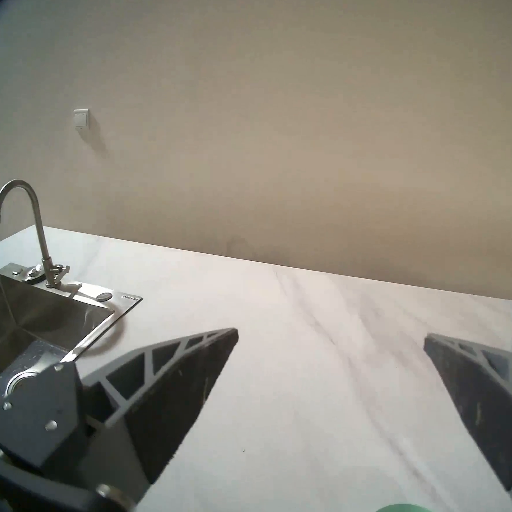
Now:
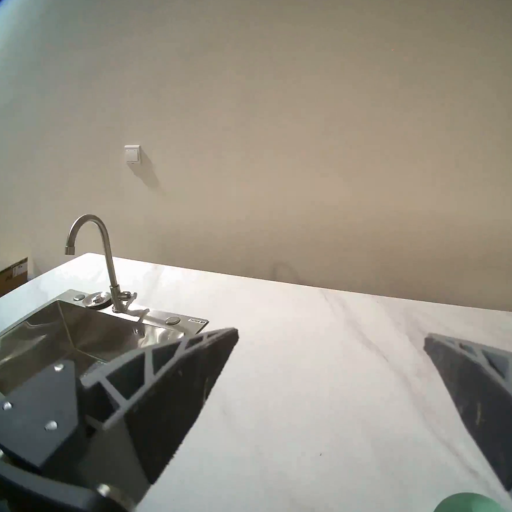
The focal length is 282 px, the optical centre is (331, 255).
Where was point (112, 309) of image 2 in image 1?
[46, 284]
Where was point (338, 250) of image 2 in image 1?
[297, 225]
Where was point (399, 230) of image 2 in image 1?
[362, 206]
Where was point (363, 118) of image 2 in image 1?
[326, 81]
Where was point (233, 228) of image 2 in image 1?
[185, 199]
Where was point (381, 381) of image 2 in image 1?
[325, 367]
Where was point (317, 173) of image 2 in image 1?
[276, 140]
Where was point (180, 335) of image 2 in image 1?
[111, 313]
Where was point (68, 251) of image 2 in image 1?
out of view
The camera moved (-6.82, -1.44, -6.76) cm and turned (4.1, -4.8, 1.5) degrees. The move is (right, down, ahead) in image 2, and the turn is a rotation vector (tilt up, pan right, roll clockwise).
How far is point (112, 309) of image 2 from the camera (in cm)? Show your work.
Same point in image 1: (46, 284)
Lens distortion: too large to triangulate
Depth ~ 72.3 cm
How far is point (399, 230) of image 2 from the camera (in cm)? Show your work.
Same point in image 1: (362, 206)
Lens distortion: small
Corrected for the turn = (362, 206) rotated by (-4.1, 4.8, -1.5) degrees = (385, 225)
Parallax in x = 385 - 399 = -14 px
Pixels from centre = 385 - 331 = 54 px
Depth = (focal length * move right - pixels from centre * move ahead) / parallax = (282 * (-6.82) - 54 * (-6.76)) / (-14) = (-1923.24 - (-365.04)) / (-14) = -1558.2 / (-14) = 111.3 cm
